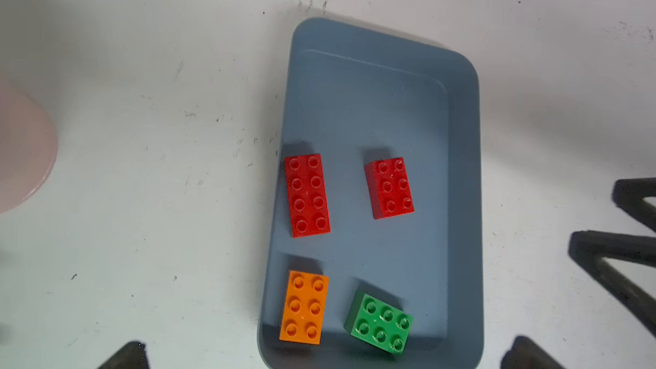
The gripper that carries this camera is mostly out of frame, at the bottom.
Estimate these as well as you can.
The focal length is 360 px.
Which way must you shift to be aligned with the green brick seen at (376, 323): left or right? -> Right.
Still short of the orange brick seen at (308, 285) after the jaws advance 30 centimeters straight ahead? True or false? -> False.
Determine if the end effector, advanced 30 centimeters along its pointing direction, would still be short of the green brick seen at (376, 323). True or false? -> False.
Quick one: lateral offset from the jaws to the orange brick seen at (308, 285)? Use centimeters. -> 1.6 centimeters to the left.
